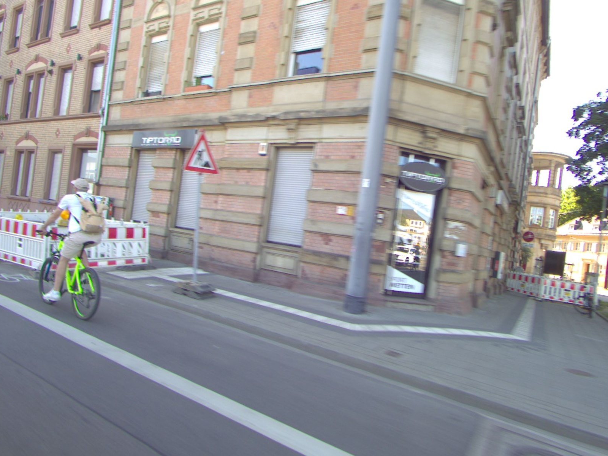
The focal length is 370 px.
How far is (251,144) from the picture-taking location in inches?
387

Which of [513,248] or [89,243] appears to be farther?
[513,248]

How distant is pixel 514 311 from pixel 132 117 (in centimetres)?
1385

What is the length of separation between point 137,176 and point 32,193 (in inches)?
268

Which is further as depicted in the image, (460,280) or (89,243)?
(460,280)

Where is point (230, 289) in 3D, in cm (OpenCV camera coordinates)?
(-154, 126, 801)

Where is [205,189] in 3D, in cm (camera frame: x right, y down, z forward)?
(-275, -104, 1074)

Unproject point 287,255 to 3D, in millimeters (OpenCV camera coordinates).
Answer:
(-373, 638, 9041)

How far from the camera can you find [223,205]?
1021 centimetres

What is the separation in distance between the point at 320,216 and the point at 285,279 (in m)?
1.75

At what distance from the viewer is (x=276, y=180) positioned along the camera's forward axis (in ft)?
31.5

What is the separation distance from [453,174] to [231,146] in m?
5.70

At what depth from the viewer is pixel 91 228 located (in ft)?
16.6

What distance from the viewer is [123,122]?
1316 cm

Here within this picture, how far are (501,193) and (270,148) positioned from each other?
29.4 ft

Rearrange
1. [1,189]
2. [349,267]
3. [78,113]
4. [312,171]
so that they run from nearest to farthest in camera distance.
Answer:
1. [349,267]
2. [312,171]
3. [78,113]
4. [1,189]

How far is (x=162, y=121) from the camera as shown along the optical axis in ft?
39.7

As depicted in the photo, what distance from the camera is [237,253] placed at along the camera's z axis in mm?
9804

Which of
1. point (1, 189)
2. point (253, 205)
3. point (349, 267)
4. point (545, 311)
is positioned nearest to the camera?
point (349, 267)

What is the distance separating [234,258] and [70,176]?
921 centimetres

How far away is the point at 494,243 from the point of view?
14339 mm

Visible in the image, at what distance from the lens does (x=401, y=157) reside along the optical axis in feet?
28.0

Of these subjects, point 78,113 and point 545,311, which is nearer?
point 545,311
